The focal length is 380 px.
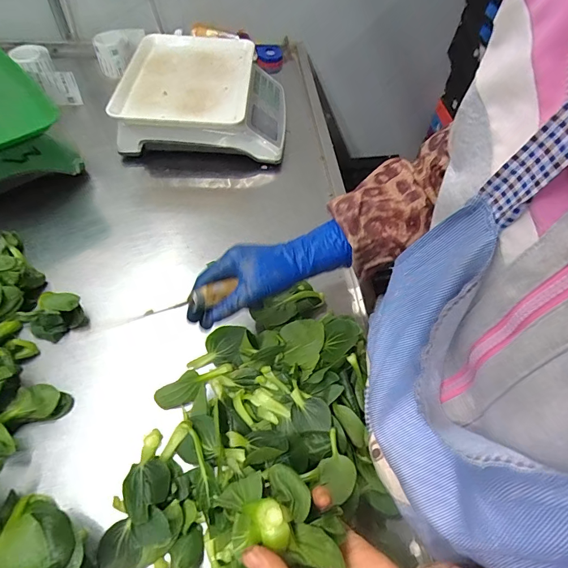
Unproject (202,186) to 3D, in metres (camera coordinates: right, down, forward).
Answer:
(-0.149, -0.178, 0.707)

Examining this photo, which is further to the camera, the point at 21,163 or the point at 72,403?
the point at 21,163

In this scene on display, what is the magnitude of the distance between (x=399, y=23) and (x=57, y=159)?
36.02 inches

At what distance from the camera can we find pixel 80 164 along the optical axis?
0.61 metres

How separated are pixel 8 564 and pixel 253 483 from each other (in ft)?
0.65

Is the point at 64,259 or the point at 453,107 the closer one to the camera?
the point at 64,259

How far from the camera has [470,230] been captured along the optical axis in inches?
8.60

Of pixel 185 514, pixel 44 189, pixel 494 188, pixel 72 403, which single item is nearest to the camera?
pixel 494 188

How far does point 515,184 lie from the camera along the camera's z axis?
191mm

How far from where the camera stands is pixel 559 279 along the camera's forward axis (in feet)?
0.57

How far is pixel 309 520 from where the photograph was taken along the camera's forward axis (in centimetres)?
26.0

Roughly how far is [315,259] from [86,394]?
0.30 m

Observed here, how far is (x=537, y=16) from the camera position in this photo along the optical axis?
0.662 feet

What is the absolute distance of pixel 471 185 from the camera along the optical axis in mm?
230

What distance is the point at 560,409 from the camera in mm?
176

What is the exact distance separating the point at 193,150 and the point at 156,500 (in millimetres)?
531

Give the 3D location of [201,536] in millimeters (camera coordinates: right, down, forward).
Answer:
(-75, 231, 352)

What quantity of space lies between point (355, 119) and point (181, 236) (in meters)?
0.72

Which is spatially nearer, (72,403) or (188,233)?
(72,403)

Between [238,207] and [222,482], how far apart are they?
0.43 m

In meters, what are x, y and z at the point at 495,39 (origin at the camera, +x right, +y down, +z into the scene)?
(0.126, -0.146, 0.229)

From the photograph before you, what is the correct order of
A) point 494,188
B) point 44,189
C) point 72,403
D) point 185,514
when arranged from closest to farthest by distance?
point 494,188, point 185,514, point 72,403, point 44,189

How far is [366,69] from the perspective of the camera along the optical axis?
3.378 feet
